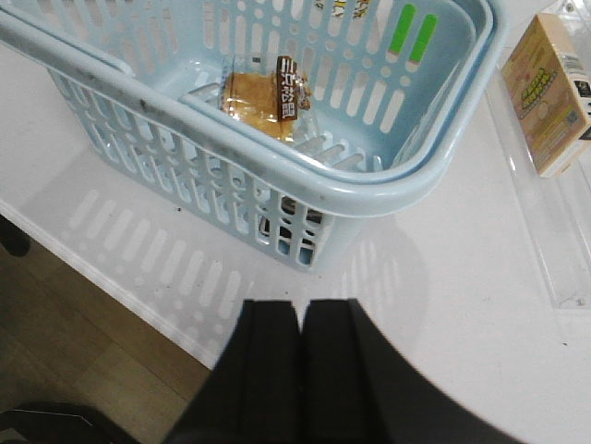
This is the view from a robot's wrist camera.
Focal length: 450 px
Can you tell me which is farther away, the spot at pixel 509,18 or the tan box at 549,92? the tan box at 549,92
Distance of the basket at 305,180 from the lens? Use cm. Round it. 23 cm
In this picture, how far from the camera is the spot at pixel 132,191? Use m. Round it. 0.42 m
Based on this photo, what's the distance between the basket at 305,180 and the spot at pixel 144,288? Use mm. 214 mm
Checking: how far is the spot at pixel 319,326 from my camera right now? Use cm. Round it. 10 cm
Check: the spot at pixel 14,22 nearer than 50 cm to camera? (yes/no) yes
